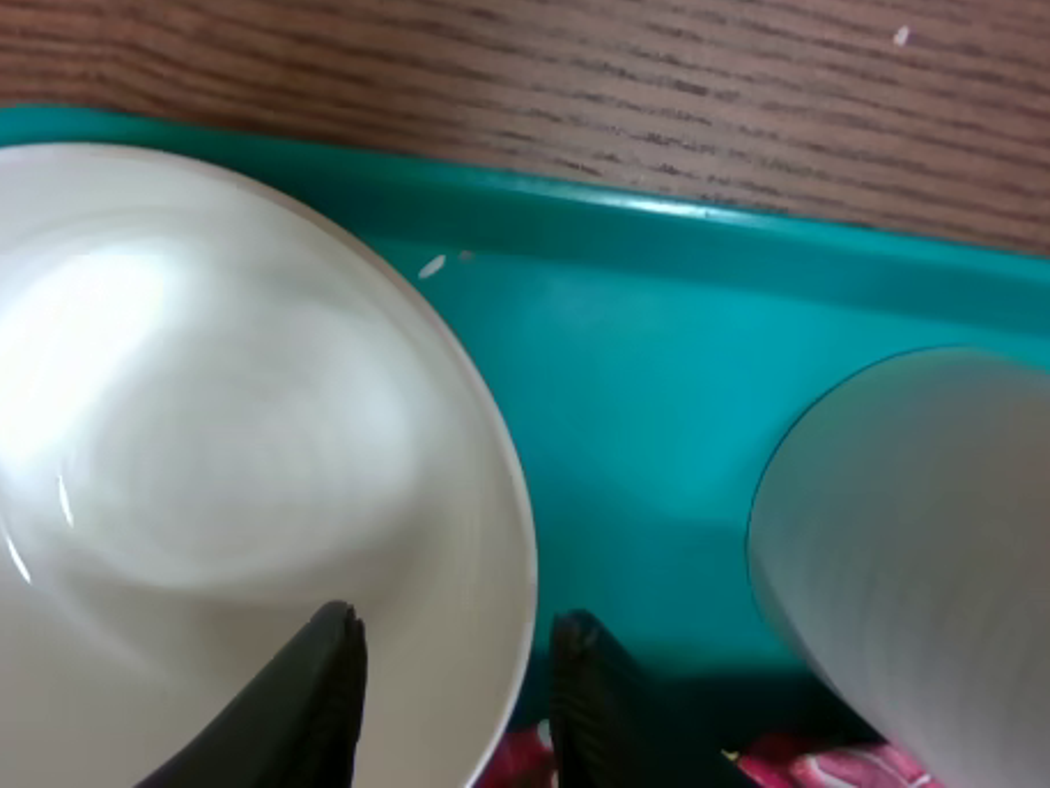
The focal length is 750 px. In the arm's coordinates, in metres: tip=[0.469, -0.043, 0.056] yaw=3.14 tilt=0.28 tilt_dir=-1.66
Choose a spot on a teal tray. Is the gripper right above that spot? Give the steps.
Teal tray: pixel (658, 318)
Where the gripper would land: (448, 525)
Gap right in the picture: about 0.041 m
Gap up in the picture: about 0.036 m
Picture right, in the arm's axes = (cos(yaw), sin(yaw)) = (cos(3.14), sin(3.14)) = (-1.000, 0.002)
Picture up, in the arm's axes = (-sin(yaw), cos(yaw)) = (-0.002, -1.000)
Move = gap right * picture right + gap up * picture up = 0.041 * (-1.000, 0.002) + 0.036 * (-0.002, -1.000) = (-0.041, -0.036) m
New position = tip + move = (0.469, -0.043) + (-0.041, -0.036) = (0.428, -0.079) m
Length of the move = sqrt((-0.041)^2 + (-0.036)^2) = 0.055 m
Lined up (within 0.02 m)? 0.055 >= 0.02, so no
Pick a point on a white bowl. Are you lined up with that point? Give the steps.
White bowl: pixel (113, 428)
Where the gripper would land: (448, 525)
Gap right in the picture: about -0.064 m
Gap up in the picture: about 0.014 m
Picture right, in the arm's axes = (cos(yaw), sin(yaw)) = (cos(3.14), sin(3.14)) = (-1.000, 0.002)
Picture up, in the arm's axes = (-sin(yaw), cos(yaw)) = (-0.002, -1.000)
Move = gap right * picture right + gap up * picture up = -0.064 * (-1.000, 0.002) + 0.014 * (-0.002, -1.000) = (0.064, -0.014) m
New position = tip + move = (0.469, -0.043) + (0.064, -0.014) = (0.533, -0.057) m
Length of the move = sqrt(0.064^2 + (-0.014)^2) = 0.066 m
Lined up (within 0.02 m)? 0.066 >= 0.02, so no
